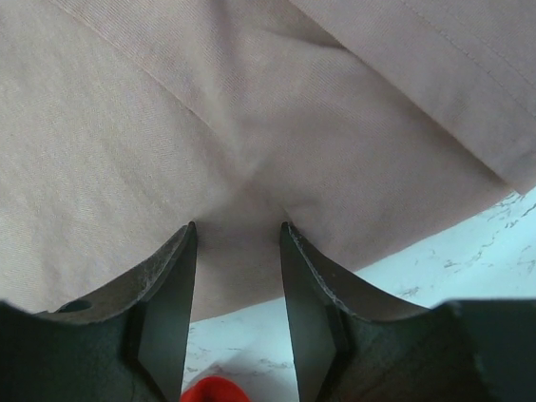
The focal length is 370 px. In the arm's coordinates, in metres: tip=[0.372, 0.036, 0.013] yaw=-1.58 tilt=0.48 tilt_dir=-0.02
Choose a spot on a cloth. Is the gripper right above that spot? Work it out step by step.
Cloth: at (354, 98)
Where the gripper would land: (237, 232)
Gap right in the image ≈ 0.043 m
Gap up in the image ≈ 0.054 m
Image right, in the arm's axes = (cos(yaw), sin(yaw)) = (cos(-1.58), sin(-1.58)) = (-0.009, -1.000)
Image up, in the arm's axes = (-sin(yaw), cos(yaw)) = (1.000, -0.009)
Move = gap right × image right + gap up × image up = 0.043 × (-0.009, -1.000) + 0.054 × (1.000, -0.009) = (0.054, -0.043) m
New position = tip + move = (0.372, 0.036) + (0.054, -0.043) = (0.426, -0.007) m
Distance to move = √(0.054² + (-0.043)²) = 0.069 m
Lined up (within 0.02 m)? 0.069 ≥ 0.02, so no
